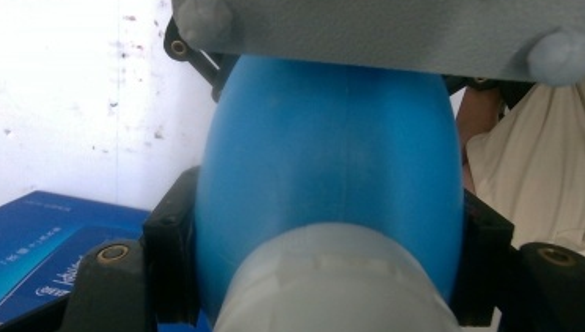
Work out how far the spot at (439, 222) is from the camera's viewpoint. Give it in cm. The camera is separated from the spot at (439, 222) by 7.8 cm.
Work out how far the spot at (494, 36) is from the camera's viewpoint. Give it in cm. The camera is separated from the spot at (494, 36) by 5.5 cm.
Work out how far the spot at (112, 206) is from the camera's viewpoint. Give it in cm. The camera is separated from the spot at (112, 206) by 33.4 cm.
Work out how far the spot at (403, 188) is from the camera's viewpoint. Give it in cm. The camera is separated from the spot at (403, 188) by 7.4 cm.
